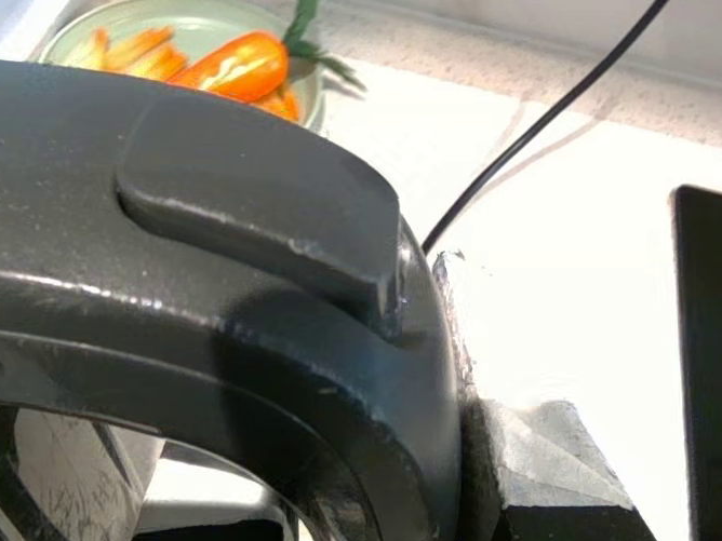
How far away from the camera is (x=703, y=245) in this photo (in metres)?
0.519

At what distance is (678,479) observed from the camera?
0.409 m

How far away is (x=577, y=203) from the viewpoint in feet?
1.747

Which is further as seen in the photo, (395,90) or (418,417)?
(395,90)

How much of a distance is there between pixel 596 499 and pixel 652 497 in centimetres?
35.6

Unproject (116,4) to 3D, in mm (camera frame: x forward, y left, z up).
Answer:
(559, 195, 211)

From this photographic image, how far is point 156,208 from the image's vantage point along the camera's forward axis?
0.224ft

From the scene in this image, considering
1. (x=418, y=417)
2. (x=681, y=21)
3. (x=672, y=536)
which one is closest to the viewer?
(x=418, y=417)

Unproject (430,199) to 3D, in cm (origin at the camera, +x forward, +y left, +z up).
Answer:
(51.3, -4.8, 5.0)

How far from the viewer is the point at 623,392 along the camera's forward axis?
0.440 metres

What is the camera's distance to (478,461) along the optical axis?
0.294 feet

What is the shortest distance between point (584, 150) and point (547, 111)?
4.1cm

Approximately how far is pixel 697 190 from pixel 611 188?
6.5cm

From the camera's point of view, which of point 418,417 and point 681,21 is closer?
point 418,417

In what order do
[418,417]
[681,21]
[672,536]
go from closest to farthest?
[418,417] → [672,536] → [681,21]

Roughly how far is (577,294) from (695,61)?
210 mm

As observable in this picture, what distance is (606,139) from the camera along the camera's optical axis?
576 millimetres

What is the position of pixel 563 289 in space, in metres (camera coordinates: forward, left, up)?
(0.482, -0.133, -0.014)

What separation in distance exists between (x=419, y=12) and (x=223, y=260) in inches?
21.28

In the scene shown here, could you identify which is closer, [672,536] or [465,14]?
[672,536]

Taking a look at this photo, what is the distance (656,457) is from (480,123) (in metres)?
0.282

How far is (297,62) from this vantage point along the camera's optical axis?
22.15 inches

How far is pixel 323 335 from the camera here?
7.2 cm
